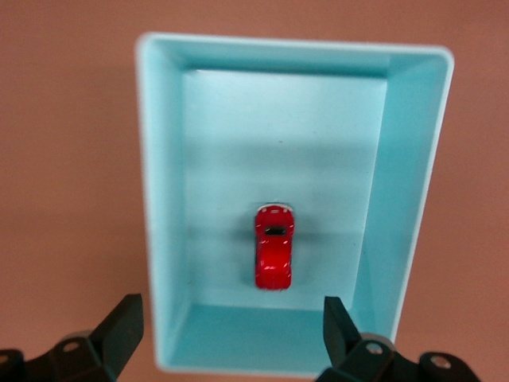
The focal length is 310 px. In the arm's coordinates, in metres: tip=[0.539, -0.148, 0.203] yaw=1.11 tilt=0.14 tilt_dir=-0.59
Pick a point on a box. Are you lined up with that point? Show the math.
Box: at (397, 200)
Going straight down, the gripper lands at: (248, 197)
Gap right in the picture ≈ 0.149 m
Gap up in the picture ≈ 0.013 m
Picture right, in the arm's axes = (cos(yaw), sin(yaw)) = (cos(1.11), sin(1.11)) = (0.445, 0.896)
Picture up, in the arm's axes = (-sin(yaw), cos(yaw)) = (-0.896, 0.445)
Move = gap right × picture right + gap up × picture up = 0.149 × (0.445, 0.896) + 0.013 × (-0.896, 0.445) = (0.055, 0.139) m
New position = tip + move = (0.539, -0.148) + (0.055, 0.139) = (0.594, -0.009) m
Length of the move = √(0.055² + 0.139²) = 0.149 m
Lined up (within 0.02 m)? 0.149 ≥ 0.02, so no
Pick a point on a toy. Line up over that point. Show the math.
Toy: at (273, 255)
Going straight down, the gripper lands at: (248, 197)
Gap right in the picture ≈ 0.029 m
Gap up in the picture ≈ -0.056 m
Picture right, in the arm's axes = (cos(yaw), sin(yaw)) = (cos(1.11), sin(1.11)) = (0.445, 0.896)
Picture up, in the arm's axes = (-sin(yaw), cos(yaw)) = (-0.896, 0.445)
Move = gap right × picture right + gap up × picture up = 0.029 × (0.445, 0.896) + (-0.056) × (-0.896, 0.445) = (0.063, 0.001) m
New position = tip + move = (0.539, -0.148) + (0.063, 0.001) = (0.602, -0.147) m
Length of the move = √(0.063² + 0.001²) = 0.063 m
Lined up to begin with (within 0.02 m)? 0.063 ≥ 0.02, so no
